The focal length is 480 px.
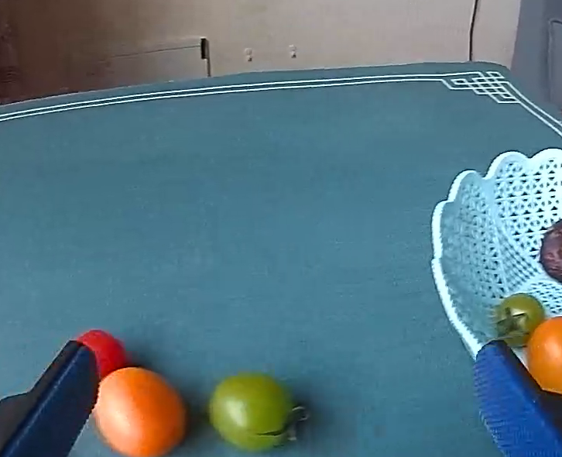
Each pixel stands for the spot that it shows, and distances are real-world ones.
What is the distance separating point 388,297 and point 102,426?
166mm

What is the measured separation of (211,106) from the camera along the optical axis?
432mm

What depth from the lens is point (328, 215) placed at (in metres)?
0.32

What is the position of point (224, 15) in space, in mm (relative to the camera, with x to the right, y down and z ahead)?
(-170, -633, 1319)

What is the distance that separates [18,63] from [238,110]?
1.19 metres

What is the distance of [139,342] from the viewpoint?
23.6 centimetres

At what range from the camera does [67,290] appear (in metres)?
0.26

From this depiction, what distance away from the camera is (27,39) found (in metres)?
1.22

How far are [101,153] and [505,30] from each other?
1.63 m

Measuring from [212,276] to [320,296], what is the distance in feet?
0.21

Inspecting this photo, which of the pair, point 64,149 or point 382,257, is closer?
point 382,257

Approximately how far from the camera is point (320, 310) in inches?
10.07

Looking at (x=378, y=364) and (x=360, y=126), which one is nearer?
(x=378, y=364)

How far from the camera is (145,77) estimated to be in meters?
1.38

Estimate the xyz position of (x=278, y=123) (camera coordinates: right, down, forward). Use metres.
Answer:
(-0.002, -0.091, 0.409)

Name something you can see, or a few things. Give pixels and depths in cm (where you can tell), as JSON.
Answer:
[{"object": "orange fruit", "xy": [138, 412], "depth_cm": 17.7}, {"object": "small red fruit", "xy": [102, 350]}, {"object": "table", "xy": [133, 203], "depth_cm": 31.9}, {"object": "green tomato", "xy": [251, 410], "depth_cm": 18.1}]

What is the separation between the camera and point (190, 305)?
256mm

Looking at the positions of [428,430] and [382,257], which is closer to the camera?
[428,430]
